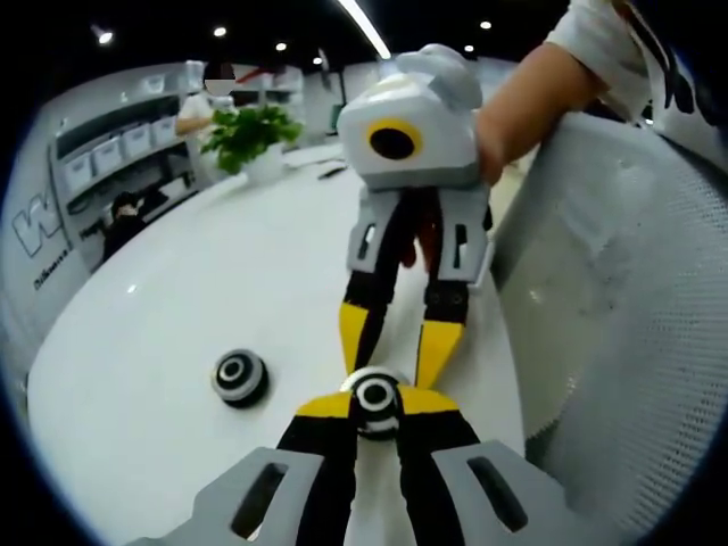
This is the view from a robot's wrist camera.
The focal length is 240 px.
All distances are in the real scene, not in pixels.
**Point <412, 317> and point <280, 97>: distance? Reply in plain English.**
Point <412, 317> and point <280, 97> are 446 centimeters apart.

**Depth reading at point <412, 317>? Reply in plain English.**
The camera's distance to point <412, 317> comes out to 19 centimeters.

**Of point <280, 97> and point <317, 102>, which sits deeper in the scene? Reply in plain English.**
As for point <280, 97> and point <317, 102>, the farther away is point <317, 102>.

**At what distance from the camera does point <189, 255> appear? Reply in plain English.**
As far as I can tell, point <189, 255> is 35 centimeters from the camera.

**When you look at this photo, can you tell me which of the two, point <328, 158> or point <473, 213>, is positioned farther away from the camera that took it? Reply in plain English.**
When point <328, 158> and point <473, 213> are compared by camera distance, the farther is point <328, 158>.

**Give me the range from the camera to point <468, 453>. Reply in plain English.**
The range from the camera to point <468, 453> is 5 centimeters.

**Determine the distance from point <317, 102> to point <189, 255>. Reply in plain English.**
A straight line from point <317, 102> to point <189, 255> would be 490 centimeters long.

